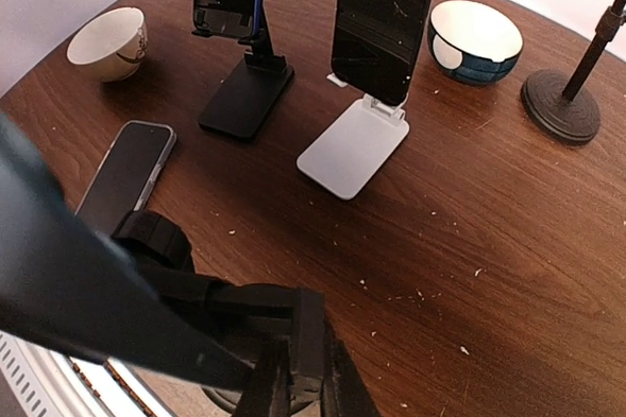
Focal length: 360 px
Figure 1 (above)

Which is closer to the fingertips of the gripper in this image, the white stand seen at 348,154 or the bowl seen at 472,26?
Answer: the white stand
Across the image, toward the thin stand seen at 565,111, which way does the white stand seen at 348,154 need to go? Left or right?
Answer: right
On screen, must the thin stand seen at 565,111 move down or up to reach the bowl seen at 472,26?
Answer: up
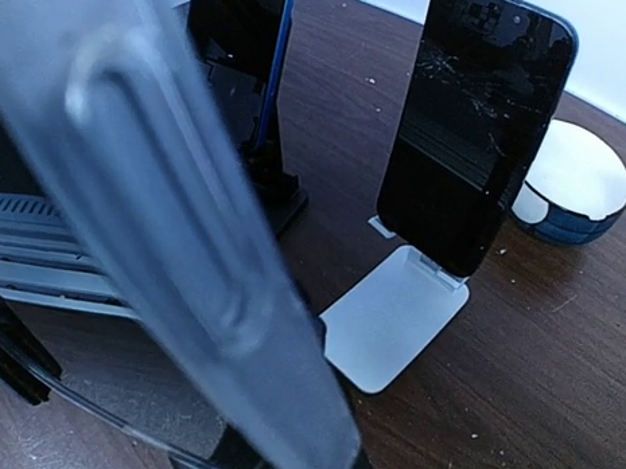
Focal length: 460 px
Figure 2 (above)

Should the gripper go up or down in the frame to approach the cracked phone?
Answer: up
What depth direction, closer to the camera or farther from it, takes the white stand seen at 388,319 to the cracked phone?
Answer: closer
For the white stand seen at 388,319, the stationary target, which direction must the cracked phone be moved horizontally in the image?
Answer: left
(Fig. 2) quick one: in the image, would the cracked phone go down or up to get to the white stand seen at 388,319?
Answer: down
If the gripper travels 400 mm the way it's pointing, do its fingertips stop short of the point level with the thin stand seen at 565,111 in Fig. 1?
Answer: nope
